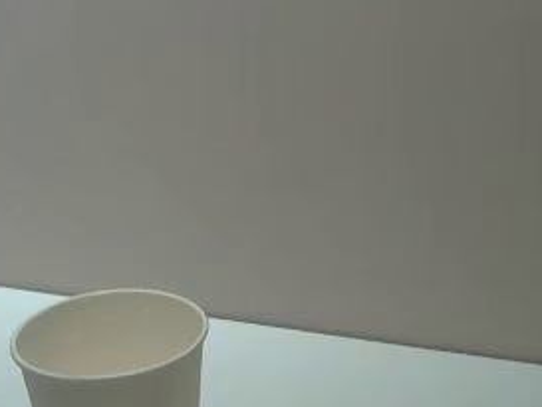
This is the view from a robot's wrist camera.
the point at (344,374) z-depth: 542 millimetres
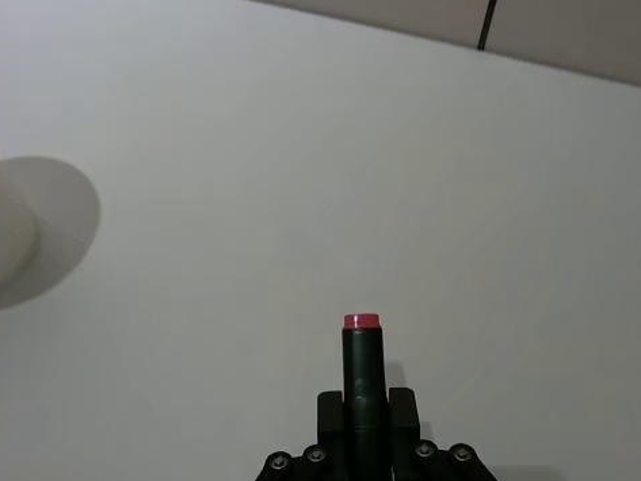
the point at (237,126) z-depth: 317 millimetres
